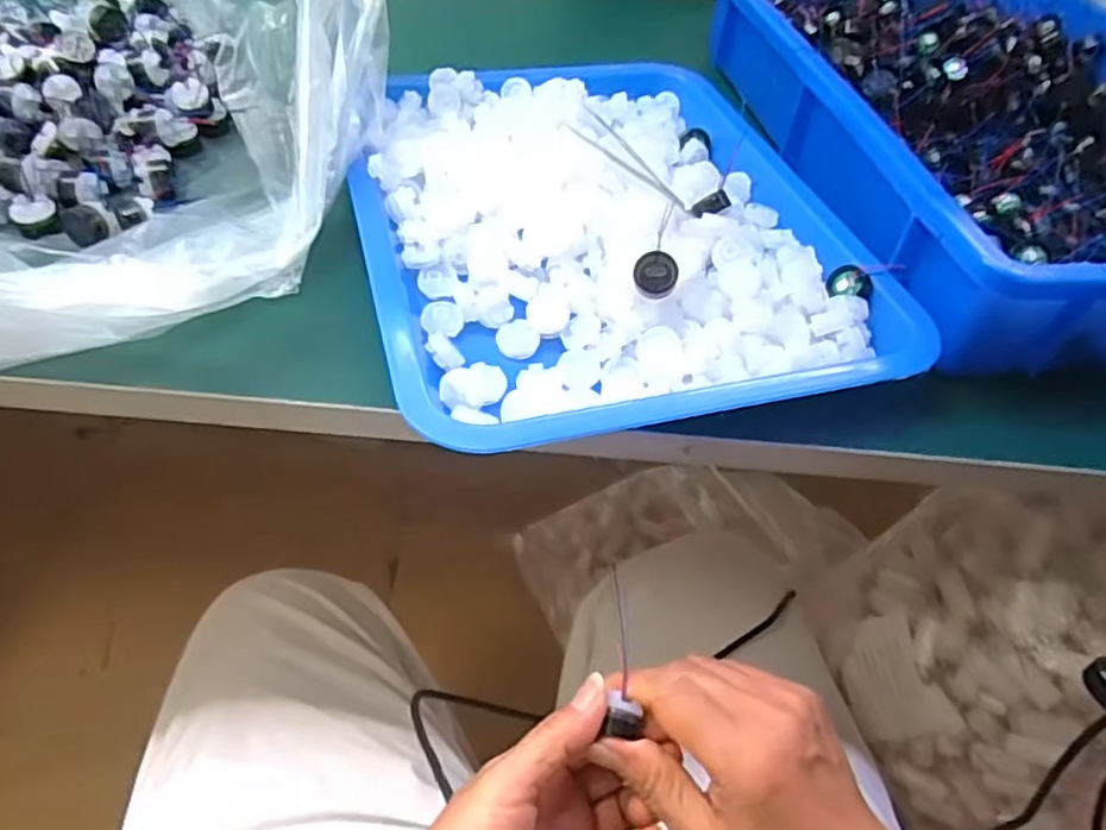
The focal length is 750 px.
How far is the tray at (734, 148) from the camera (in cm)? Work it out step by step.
Edges: (375, 314), (931, 318)
Physical size ≈ 31.4 cm
Apparent size = sqrt((931 - 375)^2 + (318 - 314)^2) = 556 px
Depth = focal length * physical size / apparent size = 750 * 31.4 / 556 = 42.4 cm
